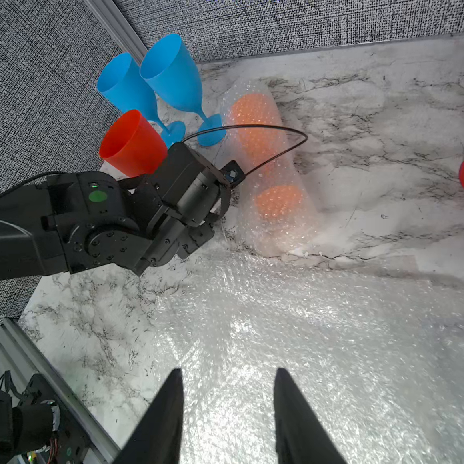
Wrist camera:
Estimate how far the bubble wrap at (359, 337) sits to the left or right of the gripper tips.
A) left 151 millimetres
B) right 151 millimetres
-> B
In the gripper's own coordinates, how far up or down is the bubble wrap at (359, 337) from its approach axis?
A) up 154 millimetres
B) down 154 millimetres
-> B
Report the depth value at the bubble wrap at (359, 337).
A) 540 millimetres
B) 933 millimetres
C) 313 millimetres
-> C
